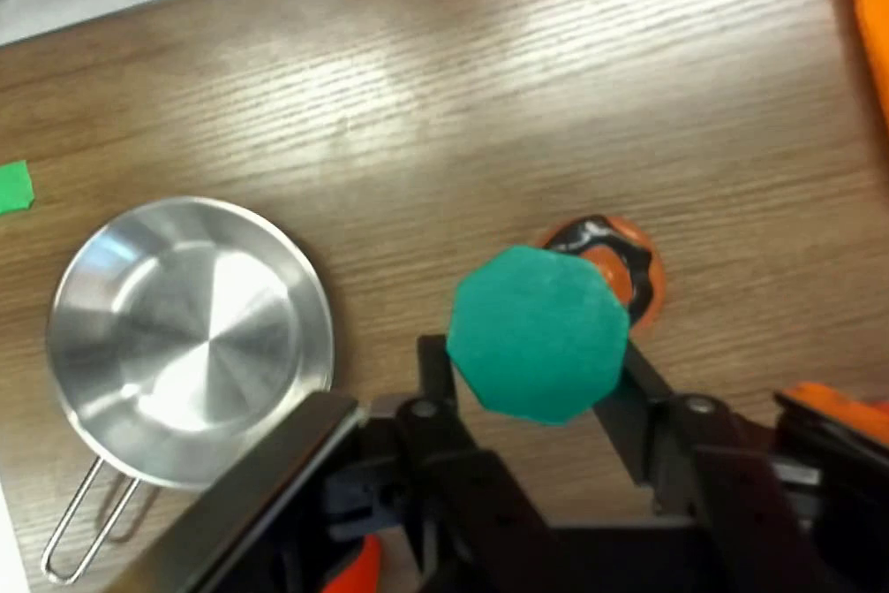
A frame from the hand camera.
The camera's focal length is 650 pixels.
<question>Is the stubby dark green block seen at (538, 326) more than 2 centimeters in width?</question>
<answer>yes</answer>
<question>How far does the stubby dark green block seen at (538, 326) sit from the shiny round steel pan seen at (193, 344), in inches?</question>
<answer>8.9 inches</answer>
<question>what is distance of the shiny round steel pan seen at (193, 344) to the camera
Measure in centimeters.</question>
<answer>32.3 centimeters</answer>
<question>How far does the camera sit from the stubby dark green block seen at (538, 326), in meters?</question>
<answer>0.146 meters</answer>
